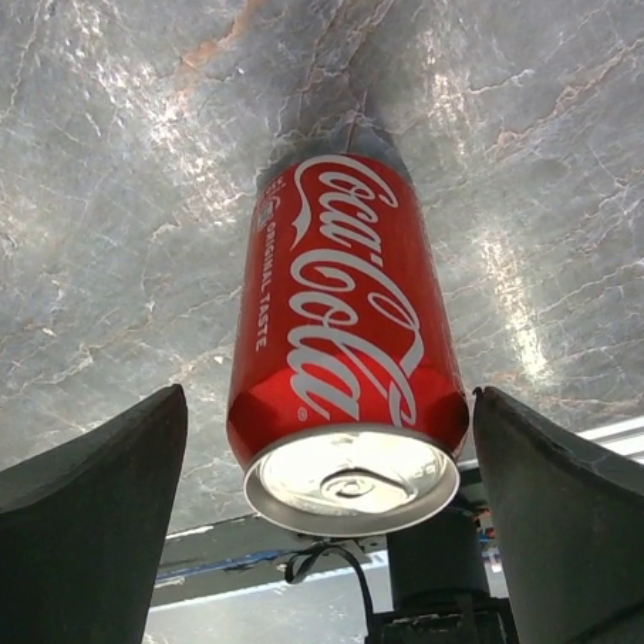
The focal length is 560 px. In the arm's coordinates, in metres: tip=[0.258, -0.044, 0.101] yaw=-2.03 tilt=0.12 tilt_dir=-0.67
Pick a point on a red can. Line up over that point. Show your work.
Red can: at (350, 408)
Where the gripper would land: (328, 405)
Error right in the image ≈ 0.005 m
Error up in the image ≈ 0.020 m
Image right, in the arm's axes = (cos(yaw), sin(yaw)) = (cos(-2.03), sin(-2.03)) = (-0.443, -0.896)
Image up, in the arm's axes = (-sin(yaw), cos(yaw)) = (0.896, -0.443)
Move = error right × image right + error up × image up = 0.005 × (-0.443, -0.896) + 0.020 × (0.896, -0.443) = (0.016, -0.013) m
Goal = tip + move = (0.258, -0.044) + (0.016, -0.013) = (0.274, -0.057) m
Distance to move = √(0.016² + (-0.013)²) = 0.021 m
Lined up before moving (within 0.02 m)? 0.021 ≥ 0.02, so no
